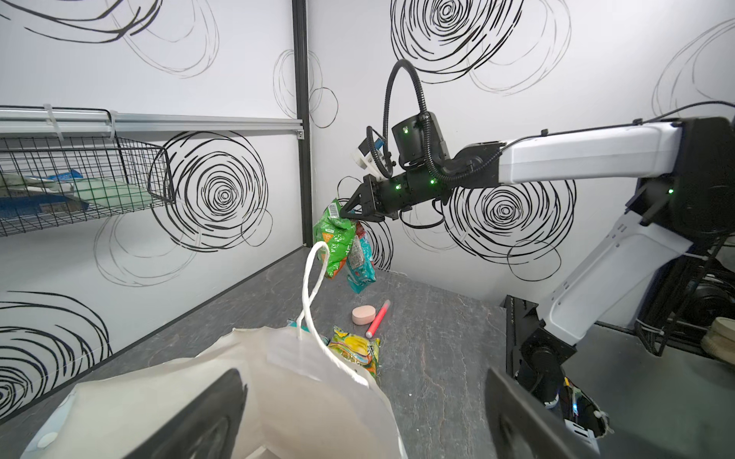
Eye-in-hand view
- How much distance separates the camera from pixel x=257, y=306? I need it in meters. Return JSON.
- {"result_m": 0.666}
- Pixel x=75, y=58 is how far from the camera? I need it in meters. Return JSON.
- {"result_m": 0.421}
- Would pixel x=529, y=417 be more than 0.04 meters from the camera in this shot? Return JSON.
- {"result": true}
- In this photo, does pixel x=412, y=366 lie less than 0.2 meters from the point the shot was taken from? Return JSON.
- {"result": false}
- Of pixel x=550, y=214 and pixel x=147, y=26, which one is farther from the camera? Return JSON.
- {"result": "pixel x=550, y=214"}
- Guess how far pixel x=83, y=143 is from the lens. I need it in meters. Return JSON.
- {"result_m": 0.427}
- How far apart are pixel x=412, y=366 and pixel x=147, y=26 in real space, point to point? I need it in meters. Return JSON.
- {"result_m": 0.807}
